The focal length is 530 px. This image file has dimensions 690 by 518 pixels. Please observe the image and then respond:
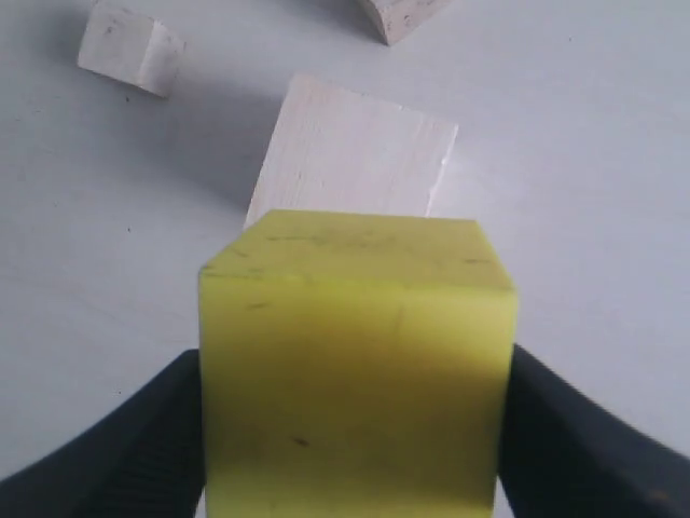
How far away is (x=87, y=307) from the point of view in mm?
356

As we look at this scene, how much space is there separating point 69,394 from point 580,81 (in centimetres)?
37.4

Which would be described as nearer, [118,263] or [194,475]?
[194,475]

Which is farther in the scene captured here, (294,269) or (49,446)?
(49,446)

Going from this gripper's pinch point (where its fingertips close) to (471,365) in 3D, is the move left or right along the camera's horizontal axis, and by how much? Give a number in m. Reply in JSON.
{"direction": "right", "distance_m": 0.020}

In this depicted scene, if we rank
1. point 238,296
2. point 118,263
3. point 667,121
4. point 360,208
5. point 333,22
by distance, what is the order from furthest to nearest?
point 118,263
point 333,22
point 667,121
point 360,208
point 238,296

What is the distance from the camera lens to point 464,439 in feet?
0.309

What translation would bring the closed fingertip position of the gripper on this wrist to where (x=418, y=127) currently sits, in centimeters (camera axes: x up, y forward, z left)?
(8.3, 11.6, -3.2)

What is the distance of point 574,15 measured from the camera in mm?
298

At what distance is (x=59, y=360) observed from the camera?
361 mm

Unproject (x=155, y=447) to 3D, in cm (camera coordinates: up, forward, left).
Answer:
(-3.2, 8.2, 2.9)

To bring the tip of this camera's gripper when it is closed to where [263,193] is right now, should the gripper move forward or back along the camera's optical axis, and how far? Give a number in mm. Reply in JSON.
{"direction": "forward", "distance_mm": 127}

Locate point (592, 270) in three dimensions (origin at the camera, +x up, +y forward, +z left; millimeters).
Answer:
(-18, 298, -138)

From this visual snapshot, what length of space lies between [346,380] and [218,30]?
0.298 meters

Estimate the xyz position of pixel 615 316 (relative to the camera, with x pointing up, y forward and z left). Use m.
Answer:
(-0.043, 0.296, -0.150)

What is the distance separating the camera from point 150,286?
348mm

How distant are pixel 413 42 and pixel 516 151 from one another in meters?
0.088

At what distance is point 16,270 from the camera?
36.5 cm

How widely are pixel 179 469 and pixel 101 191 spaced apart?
30.3 cm

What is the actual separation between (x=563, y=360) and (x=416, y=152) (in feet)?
0.510

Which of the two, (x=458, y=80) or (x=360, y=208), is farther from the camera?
(x=458, y=80)

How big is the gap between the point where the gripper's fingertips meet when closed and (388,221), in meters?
0.043

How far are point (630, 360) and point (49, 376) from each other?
1.194ft

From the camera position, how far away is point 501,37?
0.305m

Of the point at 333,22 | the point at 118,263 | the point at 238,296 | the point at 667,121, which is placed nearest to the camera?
the point at 238,296

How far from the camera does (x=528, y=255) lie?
30.4 cm

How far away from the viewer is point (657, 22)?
0.290m
